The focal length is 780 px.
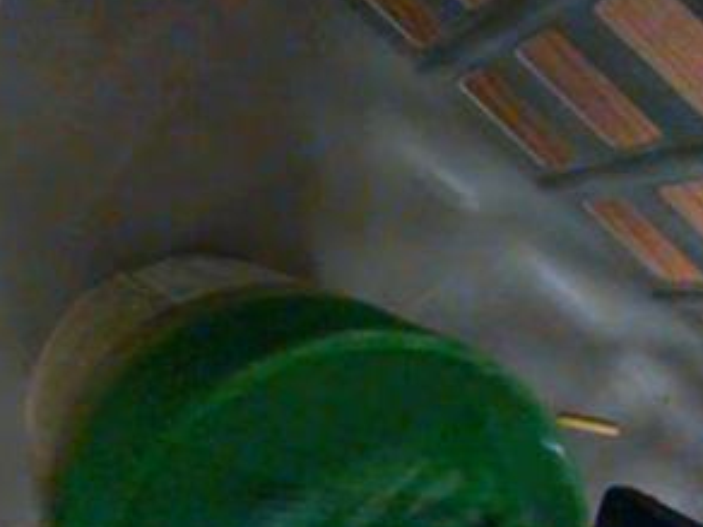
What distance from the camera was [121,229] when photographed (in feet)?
0.54

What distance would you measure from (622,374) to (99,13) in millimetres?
141

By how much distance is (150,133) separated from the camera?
0.16 m

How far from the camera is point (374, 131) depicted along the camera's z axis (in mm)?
173

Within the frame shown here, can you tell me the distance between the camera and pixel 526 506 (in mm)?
96

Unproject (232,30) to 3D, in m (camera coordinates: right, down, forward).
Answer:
(-0.026, -0.050, 0.165)

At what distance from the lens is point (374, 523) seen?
8.9 centimetres

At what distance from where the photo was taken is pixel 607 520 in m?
0.10

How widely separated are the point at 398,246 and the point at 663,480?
8.2 cm

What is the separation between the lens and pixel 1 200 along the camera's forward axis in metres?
0.16

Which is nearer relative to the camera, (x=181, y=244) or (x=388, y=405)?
(x=388, y=405)

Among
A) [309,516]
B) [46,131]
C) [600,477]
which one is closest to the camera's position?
[309,516]

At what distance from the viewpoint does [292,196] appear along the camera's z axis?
0.561ft

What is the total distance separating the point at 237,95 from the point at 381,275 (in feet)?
0.17

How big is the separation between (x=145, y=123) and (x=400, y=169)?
56mm

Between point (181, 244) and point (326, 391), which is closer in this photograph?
point (326, 391)

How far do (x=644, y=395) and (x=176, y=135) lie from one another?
12.0 cm

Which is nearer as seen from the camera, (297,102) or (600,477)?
(297,102)

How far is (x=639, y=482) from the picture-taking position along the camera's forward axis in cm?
19.2

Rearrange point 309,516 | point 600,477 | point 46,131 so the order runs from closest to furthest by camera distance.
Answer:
point 309,516
point 46,131
point 600,477

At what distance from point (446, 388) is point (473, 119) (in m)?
0.09

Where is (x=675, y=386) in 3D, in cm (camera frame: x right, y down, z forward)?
(7.1, 2.7, 18.9)

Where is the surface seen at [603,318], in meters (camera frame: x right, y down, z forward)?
(0.055, 0.012, 0.186)
